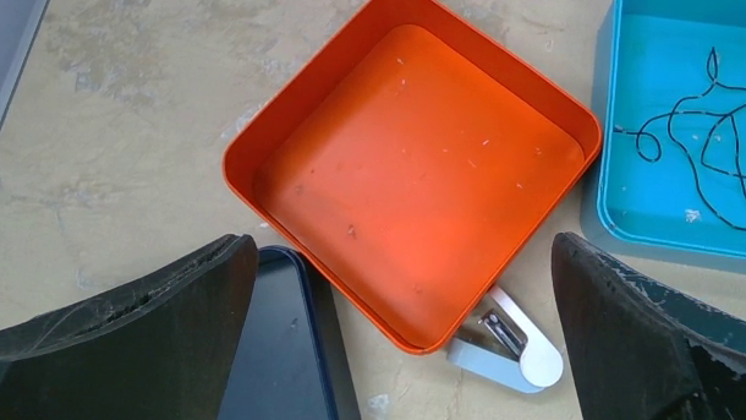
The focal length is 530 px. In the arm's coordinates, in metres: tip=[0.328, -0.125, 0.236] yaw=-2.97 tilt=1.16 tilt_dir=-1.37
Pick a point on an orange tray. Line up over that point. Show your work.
Orange tray: at (416, 176)
Going straight down, the gripper lands at: (438, 299)
Error right in the picture ~ -0.016 m
Error up in the picture ~ 0.086 m
Picture right, in the arm's axes = (cos(yaw), sin(yaw)) = (cos(-2.97), sin(-2.97)) = (-0.985, -0.171)
Picture up, in the arm's axes = (-sin(yaw), cos(yaw)) = (0.171, -0.985)
Move = error right * picture right + error up * picture up = -0.016 * (-0.985, -0.171) + 0.086 * (0.171, -0.985) = (0.030, -0.082) m
New position = tip + move = (0.328, -0.125) + (0.030, -0.082) = (0.358, -0.207) m
Distance to move = sqrt(0.030**2 + (-0.082)**2) = 0.087 m
Lined up before moving (within 0.02 m)? 0.087 >= 0.02, so no
